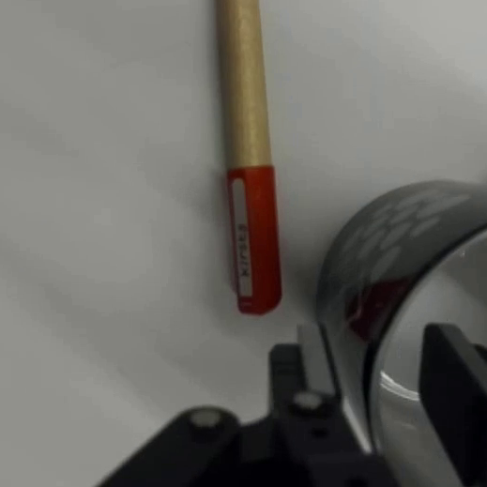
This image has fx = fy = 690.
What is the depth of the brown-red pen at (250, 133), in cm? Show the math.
Real span ≈ 1.5 cm
Endpoints: (222, 135), (268, 132)
Apparent span = √((268 - 222)² + (135 - 132)²) = 46 px
Depth = focal length · real span / apparent span = 690 · 1.5 / 46 = 22.5 cm
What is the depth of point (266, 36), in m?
0.219
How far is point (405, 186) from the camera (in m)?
0.226
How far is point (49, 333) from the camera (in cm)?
23.9
